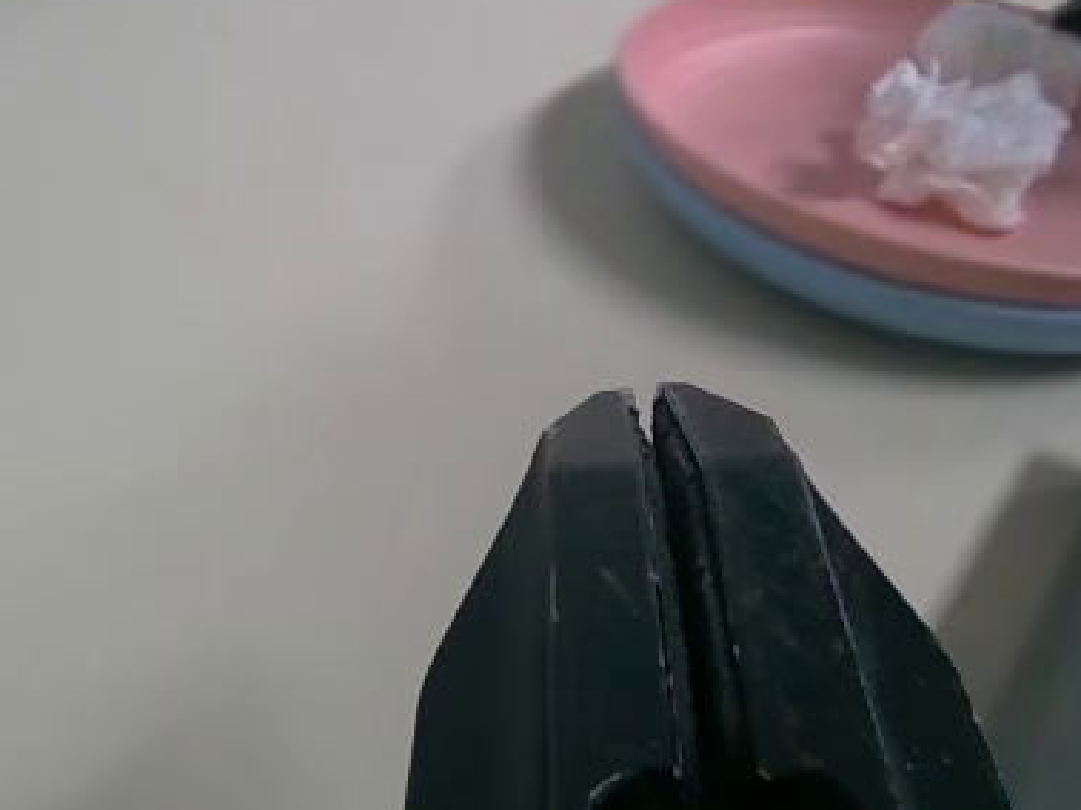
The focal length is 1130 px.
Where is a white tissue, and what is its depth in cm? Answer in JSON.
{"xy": [962, 124], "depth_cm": 29.8}
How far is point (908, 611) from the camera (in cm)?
6.9
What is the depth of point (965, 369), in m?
0.262
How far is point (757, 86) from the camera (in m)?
0.354
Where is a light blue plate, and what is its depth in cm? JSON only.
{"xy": [919, 312], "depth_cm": 26.3}
